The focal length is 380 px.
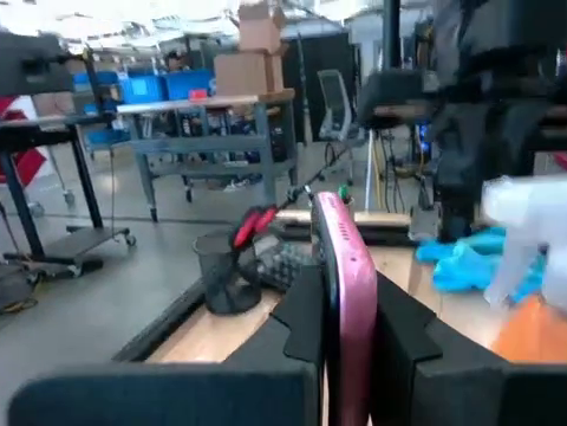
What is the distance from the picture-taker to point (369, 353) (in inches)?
2.90

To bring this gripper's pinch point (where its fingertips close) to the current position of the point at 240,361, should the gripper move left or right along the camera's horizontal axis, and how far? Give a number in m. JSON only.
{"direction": "left", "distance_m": 0.022}

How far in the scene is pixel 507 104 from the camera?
0.906ft

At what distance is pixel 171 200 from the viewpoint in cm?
477.7

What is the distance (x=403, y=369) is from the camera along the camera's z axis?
0.194 ft

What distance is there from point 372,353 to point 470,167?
0.246m

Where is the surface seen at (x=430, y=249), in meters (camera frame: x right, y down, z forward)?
(0.267, 0.065, 0.677)

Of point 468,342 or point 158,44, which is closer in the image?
point 468,342

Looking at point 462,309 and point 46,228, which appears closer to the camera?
point 462,309

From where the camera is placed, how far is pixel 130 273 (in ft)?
10.151

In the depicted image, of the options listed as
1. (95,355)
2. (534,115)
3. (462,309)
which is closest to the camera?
(534,115)

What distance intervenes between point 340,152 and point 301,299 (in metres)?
5.224

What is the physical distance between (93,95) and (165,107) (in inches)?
23.04

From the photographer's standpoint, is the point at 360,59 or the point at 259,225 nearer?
the point at 259,225

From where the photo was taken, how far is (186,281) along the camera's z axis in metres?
2.849

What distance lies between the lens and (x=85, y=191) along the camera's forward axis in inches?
143.08

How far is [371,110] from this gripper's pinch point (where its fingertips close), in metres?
0.207

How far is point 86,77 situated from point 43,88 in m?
0.458

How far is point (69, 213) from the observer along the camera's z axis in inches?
179.10

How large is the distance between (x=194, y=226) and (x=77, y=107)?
1.513 m

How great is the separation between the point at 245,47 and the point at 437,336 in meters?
3.636

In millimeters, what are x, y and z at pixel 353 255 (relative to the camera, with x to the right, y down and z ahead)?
(16, 9, 85)

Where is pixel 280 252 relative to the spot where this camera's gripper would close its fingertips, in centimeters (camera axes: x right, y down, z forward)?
(-2.1, 5.3, 59.5)

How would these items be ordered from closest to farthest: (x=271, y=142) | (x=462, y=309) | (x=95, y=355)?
(x=462, y=309) → (x=95, y=355) → (x=271, y=142)

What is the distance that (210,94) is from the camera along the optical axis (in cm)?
344.6

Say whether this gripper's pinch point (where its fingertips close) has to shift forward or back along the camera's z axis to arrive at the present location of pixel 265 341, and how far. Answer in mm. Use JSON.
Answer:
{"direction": "back", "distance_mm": 46}

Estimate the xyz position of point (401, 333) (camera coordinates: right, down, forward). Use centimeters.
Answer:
(2.0, 2.1, 6.5)
